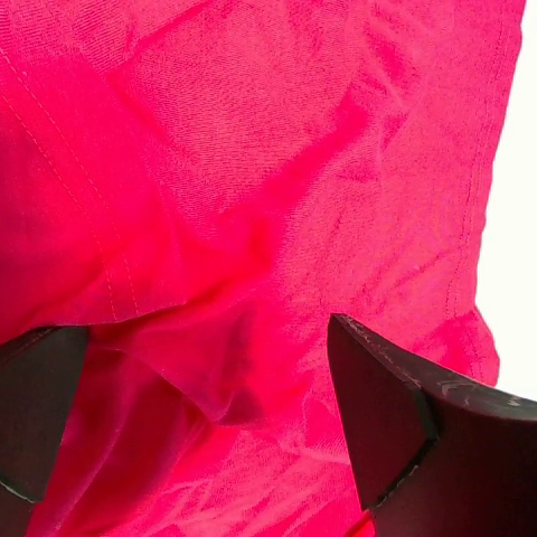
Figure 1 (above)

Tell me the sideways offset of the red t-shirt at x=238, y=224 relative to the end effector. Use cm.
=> right 1.3 cm
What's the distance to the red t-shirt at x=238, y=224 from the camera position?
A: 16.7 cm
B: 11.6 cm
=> A
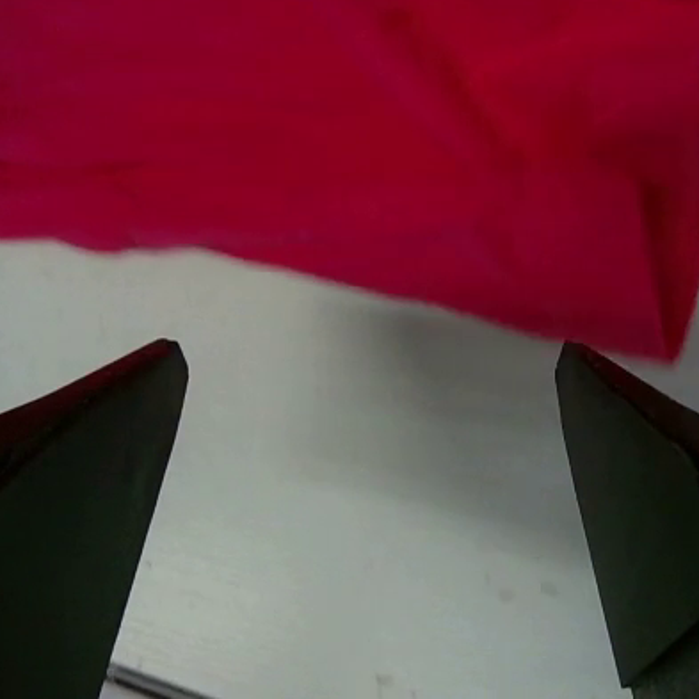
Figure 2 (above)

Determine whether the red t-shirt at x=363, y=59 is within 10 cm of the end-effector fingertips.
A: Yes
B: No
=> A
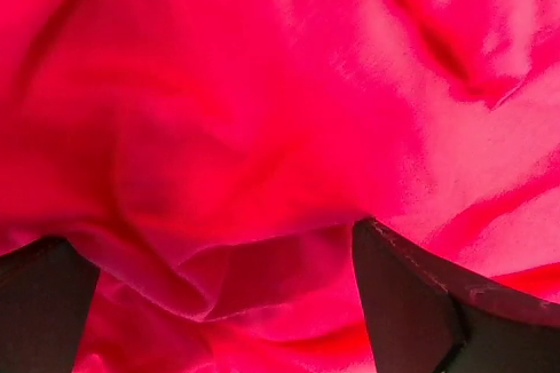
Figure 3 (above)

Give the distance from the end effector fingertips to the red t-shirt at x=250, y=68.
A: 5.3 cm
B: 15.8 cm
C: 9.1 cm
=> A
